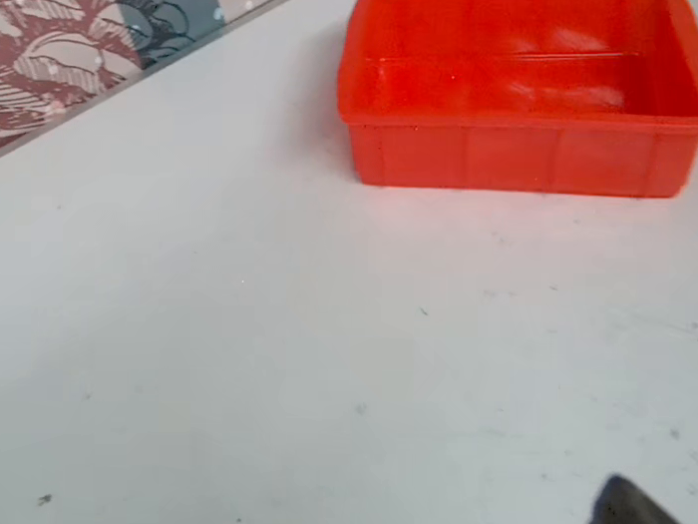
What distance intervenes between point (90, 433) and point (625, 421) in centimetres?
25.4

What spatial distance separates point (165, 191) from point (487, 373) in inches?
9.05

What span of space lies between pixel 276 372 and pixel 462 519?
0.11 metres

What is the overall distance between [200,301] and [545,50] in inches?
11.26

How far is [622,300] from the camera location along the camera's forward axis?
37.2cm

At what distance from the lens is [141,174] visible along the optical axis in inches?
17.93

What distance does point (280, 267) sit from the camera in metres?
0.40

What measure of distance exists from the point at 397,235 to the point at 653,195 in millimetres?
143

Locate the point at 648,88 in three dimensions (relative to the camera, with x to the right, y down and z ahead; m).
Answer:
(0.186, -0.106, 0.445)

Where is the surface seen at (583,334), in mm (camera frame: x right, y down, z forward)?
(111, 29, 363)

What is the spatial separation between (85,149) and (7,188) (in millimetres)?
62

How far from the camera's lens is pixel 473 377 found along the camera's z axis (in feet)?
1.16

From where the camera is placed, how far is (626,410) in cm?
34.0

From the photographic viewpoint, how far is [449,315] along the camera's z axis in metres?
0.37

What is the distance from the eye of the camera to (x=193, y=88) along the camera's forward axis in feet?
1.66

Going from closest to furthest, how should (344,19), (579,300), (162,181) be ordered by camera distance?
1. (579,300)
2. (162,181)
3. (344,19)

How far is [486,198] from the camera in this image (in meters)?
0.42

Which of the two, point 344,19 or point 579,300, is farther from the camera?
point 344,19

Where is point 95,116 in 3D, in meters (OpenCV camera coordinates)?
(-0.201, -0.107, 0.498)

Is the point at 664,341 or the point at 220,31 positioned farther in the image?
the point at 220,31

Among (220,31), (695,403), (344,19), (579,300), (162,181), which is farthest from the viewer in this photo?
(220,31)

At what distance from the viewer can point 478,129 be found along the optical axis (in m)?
0.38

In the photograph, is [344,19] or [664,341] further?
[344,19]
